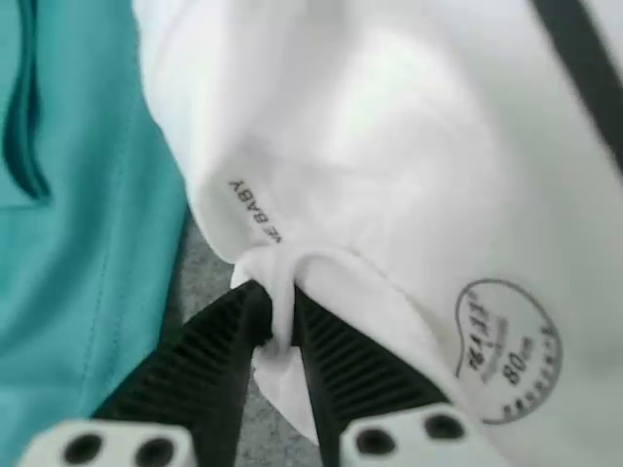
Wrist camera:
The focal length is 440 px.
I'd like to know the distance between the spot at (218, 344) and the spot at (190, 386). I need it in centimetres. Answer in JSON. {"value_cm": 1.2}
Distance from the spot at (433, 452) to the spot at (108, 450) (centimetres)? Answer in JSON. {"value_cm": 5.2}
How far into the scene is the spot at (218, 344), counting from the camera (centimetres)? Answer in JSON. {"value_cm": 9.9}
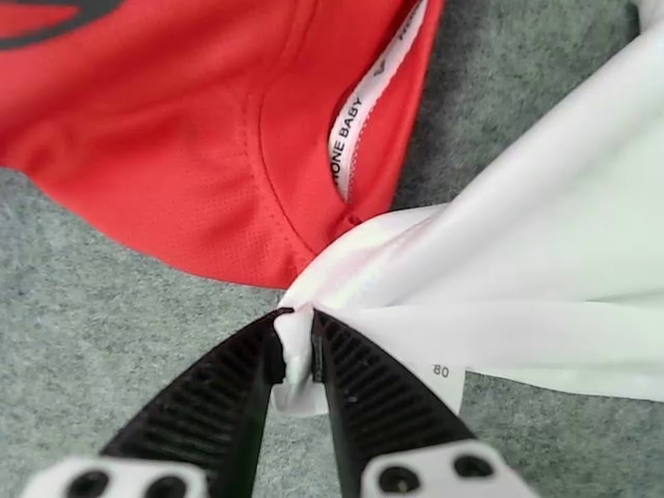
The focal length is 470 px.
I'd like to know the distance between the red shirt at (177, 136) and the spot at (481, 432). I need it in centimetres. Answer in JSON. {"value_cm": 16.0}
Distance from the spot at (410, 414) to the spot at (210, 377) (centimetres)? Answer in JSON. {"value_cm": 4.2}
How far into the scene is the spot at (111, 292), counting from the camera (centimetres)? Answer in JSON. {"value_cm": 17.9}
